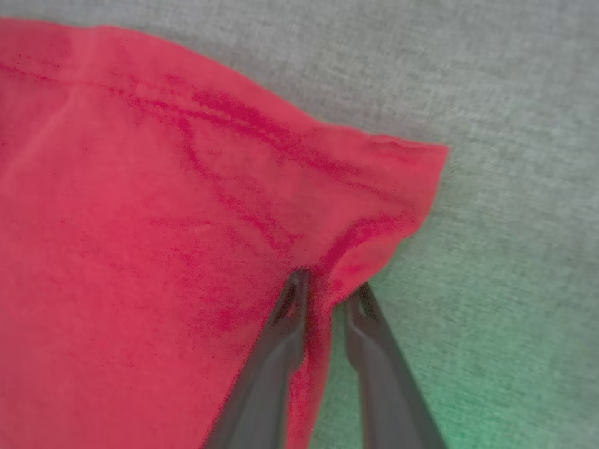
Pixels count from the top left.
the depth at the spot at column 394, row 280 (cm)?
about 9.5 cm
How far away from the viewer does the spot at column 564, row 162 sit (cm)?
about 8.2 cm
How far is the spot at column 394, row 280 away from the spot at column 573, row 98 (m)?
about 0.071 m
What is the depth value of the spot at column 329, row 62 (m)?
about 0.100 m
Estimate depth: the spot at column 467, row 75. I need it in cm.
about 8.9 cm
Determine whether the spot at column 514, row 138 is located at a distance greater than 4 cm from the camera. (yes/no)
yes
